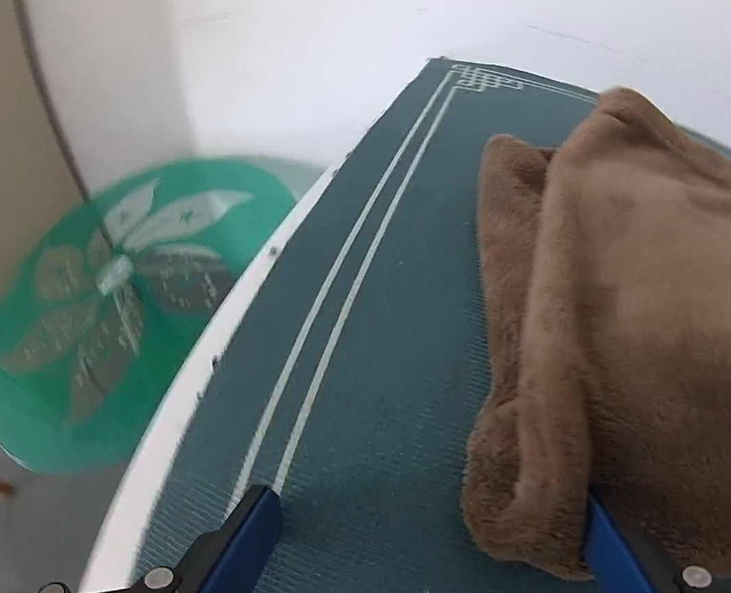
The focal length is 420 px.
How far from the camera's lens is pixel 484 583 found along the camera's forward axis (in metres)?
0.096

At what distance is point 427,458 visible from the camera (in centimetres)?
12.5

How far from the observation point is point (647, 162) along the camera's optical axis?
0.190 meters

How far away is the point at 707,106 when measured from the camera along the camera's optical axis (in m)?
0.336

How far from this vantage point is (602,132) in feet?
0.639

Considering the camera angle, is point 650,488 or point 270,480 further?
point 270,480

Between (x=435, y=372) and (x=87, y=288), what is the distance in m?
0.471

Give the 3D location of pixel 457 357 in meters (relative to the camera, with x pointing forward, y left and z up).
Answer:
(0.151, -0.033, -0.022)

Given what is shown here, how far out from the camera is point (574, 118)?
32.6 centimetres

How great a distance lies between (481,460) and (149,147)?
746mm

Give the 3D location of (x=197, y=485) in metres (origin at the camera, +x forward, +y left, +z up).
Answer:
(0.124, 0.059, -0.060)

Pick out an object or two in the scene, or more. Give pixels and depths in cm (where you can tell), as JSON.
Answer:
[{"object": "fleece", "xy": [729, 347]}, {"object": "teal mat", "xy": [379, 388], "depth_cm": 14.4}, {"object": "green disc", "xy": [111, 313], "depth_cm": 40.9}]

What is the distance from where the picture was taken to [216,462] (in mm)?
129

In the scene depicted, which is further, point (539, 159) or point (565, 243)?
point (539, 159)

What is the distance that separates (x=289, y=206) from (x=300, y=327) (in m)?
0.354

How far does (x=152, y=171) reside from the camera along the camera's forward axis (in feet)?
1.980

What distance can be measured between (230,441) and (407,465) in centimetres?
6.1

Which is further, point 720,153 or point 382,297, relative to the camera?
point 720,153
